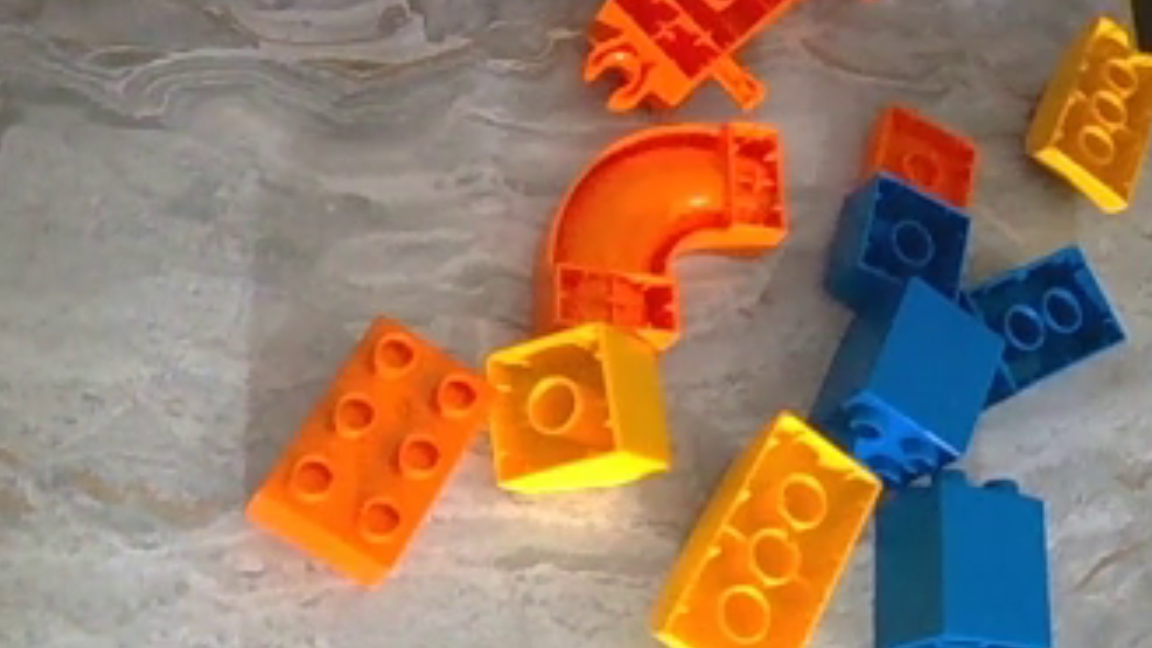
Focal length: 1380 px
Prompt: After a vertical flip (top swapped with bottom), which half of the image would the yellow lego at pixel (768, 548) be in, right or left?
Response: right

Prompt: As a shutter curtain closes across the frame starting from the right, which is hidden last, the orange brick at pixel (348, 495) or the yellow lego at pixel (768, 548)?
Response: the orange brick

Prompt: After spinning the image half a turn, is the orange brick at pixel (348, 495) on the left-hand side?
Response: no

